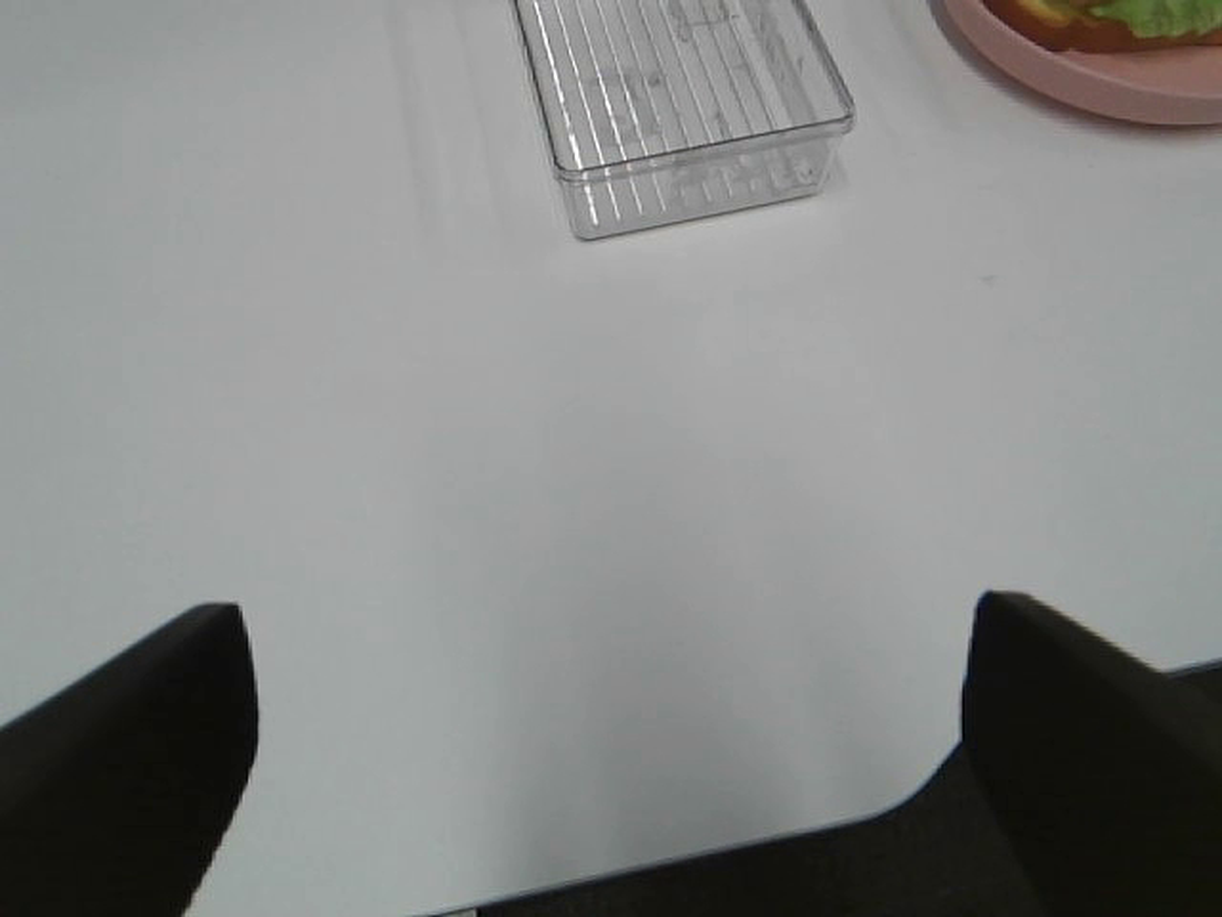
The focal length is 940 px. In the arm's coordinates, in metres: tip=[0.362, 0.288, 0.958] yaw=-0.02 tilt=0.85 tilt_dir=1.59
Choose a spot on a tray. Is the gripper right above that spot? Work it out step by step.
Tray: pixel (690, 109)
Going straight down, the gripper lands at: (614, 819)
Error right in the image ~ 0.037 m
Error up in the image ~ 0.332 m
Image right, in the arm's axes = (cos(yaw), sin(yaw)) = (cos(-0.02), sin(-0.02)) = (1.000, -0.020)
Image up, in the arm's axes = (-sin(yaw), cos(yaw)) = (0.020, 1.000)
Move = error right * image right + error up * image up = 0.037 * (1.000, -0.020) + 0.332 * (0.020, 1.000) = (0.044, 0.331) m
New position = tip + move = (0.362, 0.288) + (0.044, 0.331) = (0.406, 0.619) m
Distance to move = sqrt(0.044**2 + 0.331**2) = 0.334 m
Lined up (within 0.02 m)? 0.334 >= 0.02, so no
